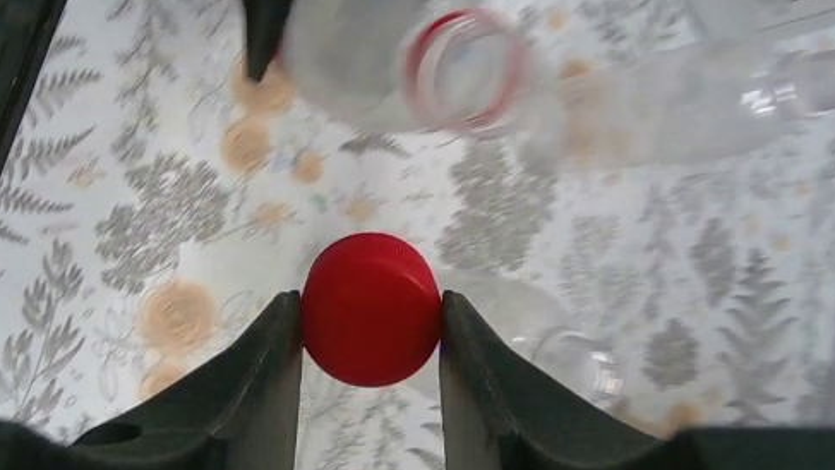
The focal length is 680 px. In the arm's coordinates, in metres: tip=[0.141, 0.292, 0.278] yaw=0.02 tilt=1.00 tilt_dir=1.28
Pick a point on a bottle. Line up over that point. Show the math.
Bottle: pixel (391, 47)
Where the gripper would land: (373, 308)
Error right in the image ≈ 0.016 m
Error up in the image ≈ 0.069 m
Image right, in the arm's axes = (cos(yaw), sin(yaw)) = (cos(0.02), sin(0.02)) = (1.000, 0.020)
Image up, in the arm's axes = (-sin(yaw), cos(yaw)) = (-0.020, 1.000)
Move = error right · image right + error up · image up = 0.016 · (1.000, 0.020) + 0.069 · (-0.020, 1.000) = (0.015, 0.069) m
Target = tip + move = (0.141, 0.292) + (0.015, 0.069) = (0.156, 0.361) m
Length of the move = √(0.015² + 0.069²) = 0.071 m
Lined up before moving (within 0.02 m)? 0.071 ≥ 0.02, so no
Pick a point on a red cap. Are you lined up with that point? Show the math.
Red cap: pixel (369, 292)
Where the gripper would land: (373, 308)
Error right in the image ≈ -0.004 m
Error up in the image ≈ 0.004 m
Image right, in the arm's axes = (cos(yaw), sin(yaw)) = (cos(0.02), sin(0.02)) = (1.000, 0.020)
Image up, in the arm's axes = (-sin(yaw), cos(yaw)) = (-0.020, 1.000)
Move = error right · image right + error up · image up = -0.004 · (1.000, 0.020) + 0.004 · (-0.020, 1.000) = (-0.004, 0.004) m
Target = tip + move = (0.141, 0.292) + (-0.004, 0.004) = (0.137, 0.296) m
Length of the move = √((-0.004)² + 0.004²) = 0.006 m
Lined up (within 0.02 m)? 0.006 < 0.02, so yes
